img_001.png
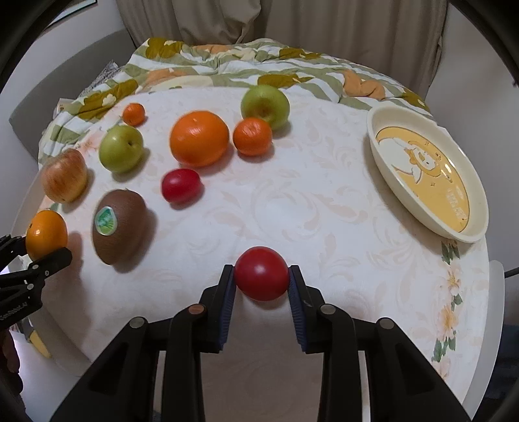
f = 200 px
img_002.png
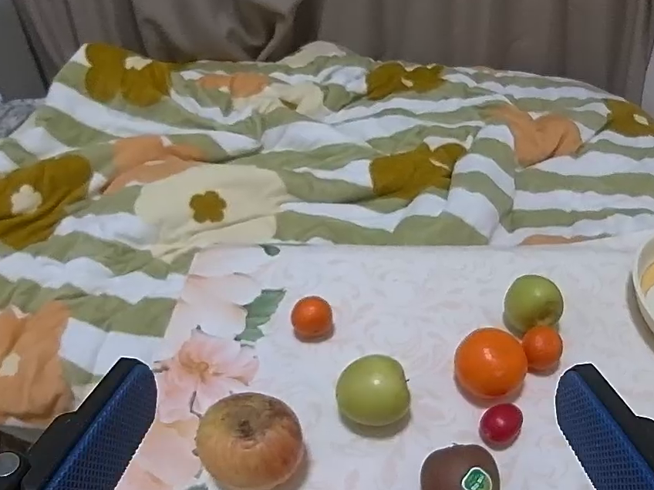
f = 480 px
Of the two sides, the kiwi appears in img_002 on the right.
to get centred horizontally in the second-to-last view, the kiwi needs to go right.
